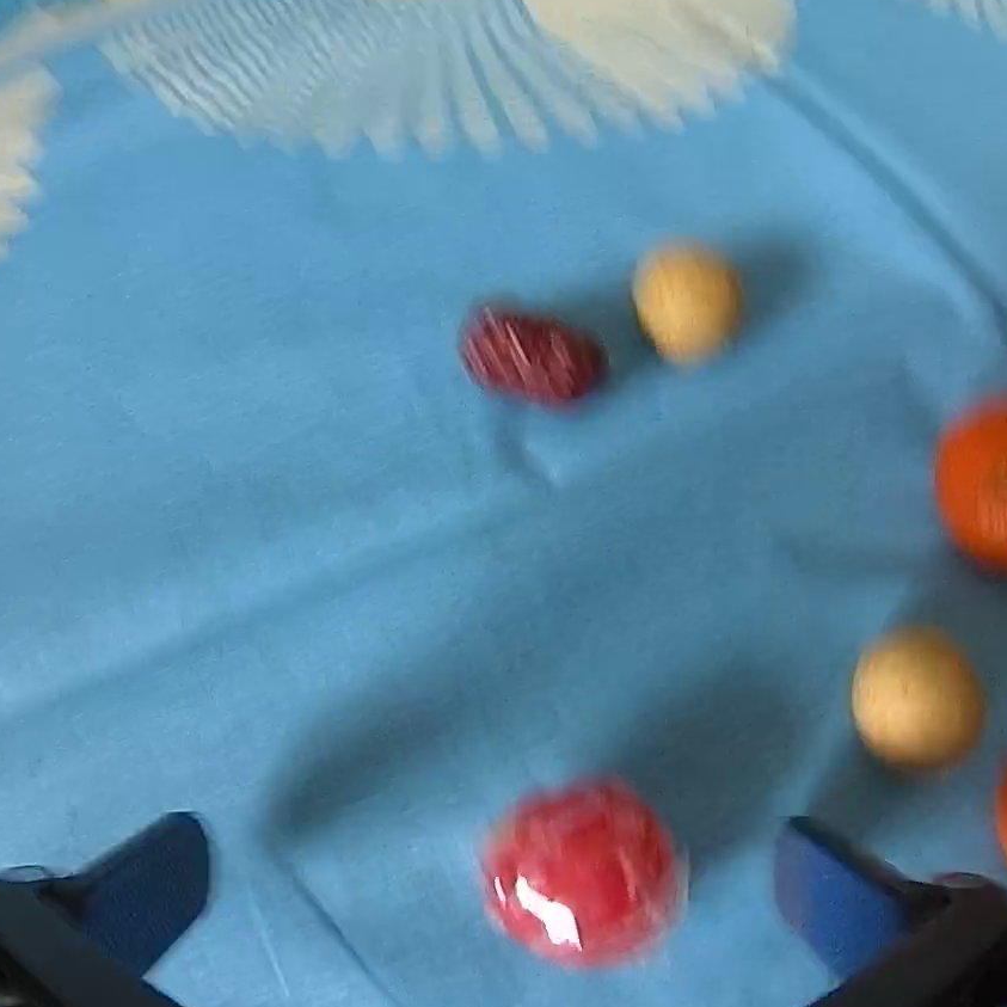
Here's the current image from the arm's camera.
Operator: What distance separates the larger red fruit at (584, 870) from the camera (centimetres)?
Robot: It's roughly 13.1 cm from the lens.
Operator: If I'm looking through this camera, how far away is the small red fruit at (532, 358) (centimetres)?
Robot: I'd estimate 18.2 cm.
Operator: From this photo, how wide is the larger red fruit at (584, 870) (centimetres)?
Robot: I'd estimate 3.1 cm.
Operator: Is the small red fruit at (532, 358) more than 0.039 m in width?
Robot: no
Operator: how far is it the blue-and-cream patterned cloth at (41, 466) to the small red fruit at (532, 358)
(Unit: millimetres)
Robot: Just about 119 mm.
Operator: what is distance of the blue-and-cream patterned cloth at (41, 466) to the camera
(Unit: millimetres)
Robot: Close to 191 mm.
